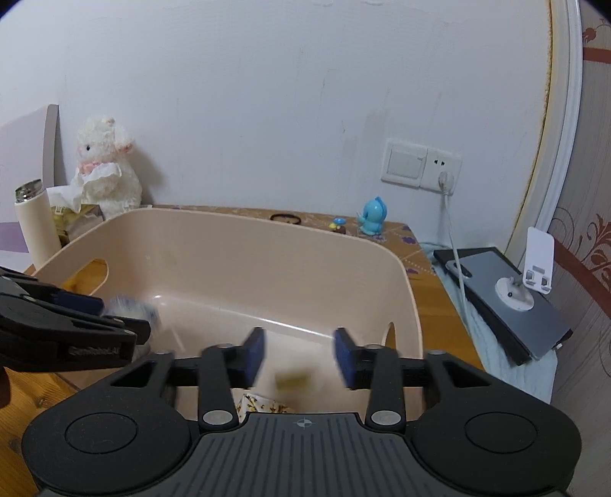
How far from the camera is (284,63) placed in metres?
0.43

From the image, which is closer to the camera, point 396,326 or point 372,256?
point 396,326

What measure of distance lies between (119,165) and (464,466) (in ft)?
2.04

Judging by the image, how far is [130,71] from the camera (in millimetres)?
409

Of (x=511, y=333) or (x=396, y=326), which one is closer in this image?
(x=396, y=326)

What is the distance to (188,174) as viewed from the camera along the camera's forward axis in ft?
1.81

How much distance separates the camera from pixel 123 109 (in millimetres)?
457

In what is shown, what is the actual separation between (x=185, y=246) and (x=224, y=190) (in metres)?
0.32

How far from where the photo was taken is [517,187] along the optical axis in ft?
1.75

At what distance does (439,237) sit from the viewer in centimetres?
62.1

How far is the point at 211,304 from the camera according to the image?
0.32 metres

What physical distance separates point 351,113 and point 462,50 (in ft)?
0.95

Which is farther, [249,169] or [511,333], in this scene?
[249,169]

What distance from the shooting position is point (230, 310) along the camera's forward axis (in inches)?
12.52

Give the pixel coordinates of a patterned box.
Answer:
(264, 407)

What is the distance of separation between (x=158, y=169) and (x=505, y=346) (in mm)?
772

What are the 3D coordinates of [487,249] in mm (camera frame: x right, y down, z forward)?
(460, -47, 604)

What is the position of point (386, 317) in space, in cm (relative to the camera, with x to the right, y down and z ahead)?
(6.9, 4.1, 22.7)
